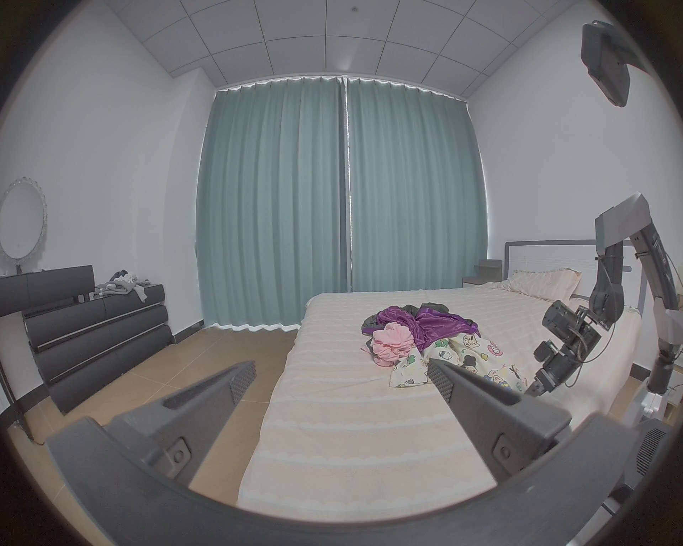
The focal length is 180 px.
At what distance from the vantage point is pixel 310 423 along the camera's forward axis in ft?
0.96

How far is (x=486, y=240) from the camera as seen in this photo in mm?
1845

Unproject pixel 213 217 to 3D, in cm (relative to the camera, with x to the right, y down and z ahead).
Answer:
(-129.6, -57.5, 160.6)

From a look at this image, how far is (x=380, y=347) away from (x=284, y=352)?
1.13 meters

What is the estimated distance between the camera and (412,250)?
5.841 ft

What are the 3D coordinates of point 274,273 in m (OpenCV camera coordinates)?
(-0.642, -0.001, 1.738)

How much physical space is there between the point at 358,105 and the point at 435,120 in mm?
943

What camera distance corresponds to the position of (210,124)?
1463mm

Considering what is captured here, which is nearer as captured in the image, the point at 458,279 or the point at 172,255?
the point at 172,255

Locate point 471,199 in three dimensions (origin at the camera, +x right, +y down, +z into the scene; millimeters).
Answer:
(1546, -862, 1785)

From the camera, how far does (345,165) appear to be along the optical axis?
1.62 m

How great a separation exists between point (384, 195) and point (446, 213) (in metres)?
0.73

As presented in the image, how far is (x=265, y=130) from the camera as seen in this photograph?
1539 millimetres

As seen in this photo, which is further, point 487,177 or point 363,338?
point 487,177

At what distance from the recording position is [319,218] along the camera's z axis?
1.69 meters

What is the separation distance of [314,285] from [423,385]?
1.46 meters

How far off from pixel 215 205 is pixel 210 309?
43.11 inches

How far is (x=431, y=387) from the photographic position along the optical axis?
0.36 metres

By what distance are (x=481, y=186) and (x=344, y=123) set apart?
1.75 m

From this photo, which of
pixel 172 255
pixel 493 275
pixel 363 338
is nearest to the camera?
pixel 363 338

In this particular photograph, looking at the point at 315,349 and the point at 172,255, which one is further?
the point at 172,255

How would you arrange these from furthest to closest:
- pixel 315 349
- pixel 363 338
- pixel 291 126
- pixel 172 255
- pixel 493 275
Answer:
pixel 493 275 → pixel 291 126 → pixel 172 255 → pixel 363 338 → pixel 315 349

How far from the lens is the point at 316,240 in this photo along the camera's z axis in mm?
1710
